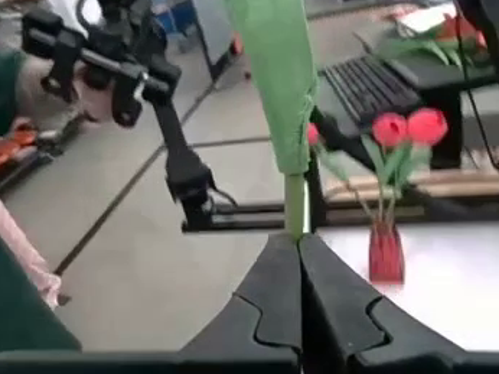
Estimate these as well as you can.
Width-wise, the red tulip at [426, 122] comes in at 4.1 centimetres.
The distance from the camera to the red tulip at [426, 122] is 51.7 centimetres.
